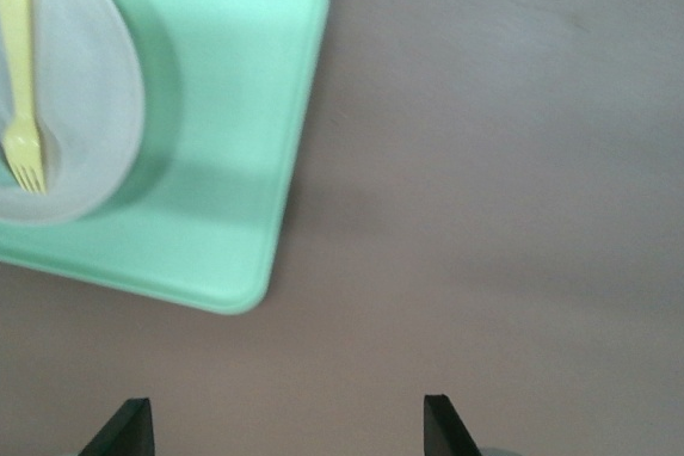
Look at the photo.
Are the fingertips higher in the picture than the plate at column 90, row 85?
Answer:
No.
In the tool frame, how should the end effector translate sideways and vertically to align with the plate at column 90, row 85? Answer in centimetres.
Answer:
Shift 14.2 cm left and 14.3 cm up.
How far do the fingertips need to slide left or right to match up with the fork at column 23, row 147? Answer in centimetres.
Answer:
Just about 19.5 cm left.
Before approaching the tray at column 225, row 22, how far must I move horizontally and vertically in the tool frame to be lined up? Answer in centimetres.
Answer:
You'd move 4.7 cm left and 17.8 cm up.
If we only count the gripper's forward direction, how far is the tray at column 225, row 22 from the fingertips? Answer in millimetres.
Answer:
Something like 147 mm.
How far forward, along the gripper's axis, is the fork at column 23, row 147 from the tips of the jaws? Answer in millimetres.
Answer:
About 172 mm, forward only.
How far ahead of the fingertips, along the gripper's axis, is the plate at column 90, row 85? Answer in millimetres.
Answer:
163 mm forward.
